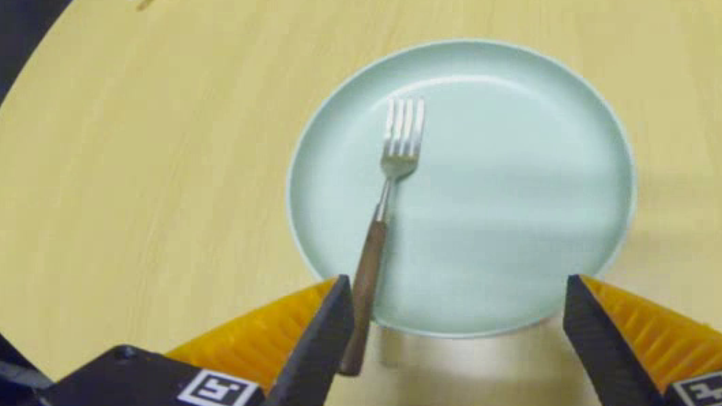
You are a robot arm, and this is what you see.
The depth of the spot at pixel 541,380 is 8.4in.
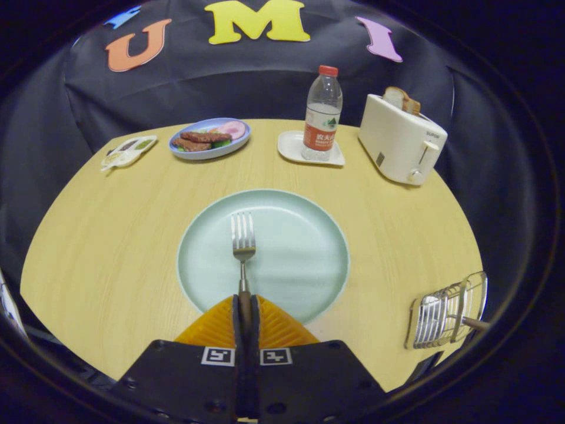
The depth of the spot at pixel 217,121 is 18.2in.
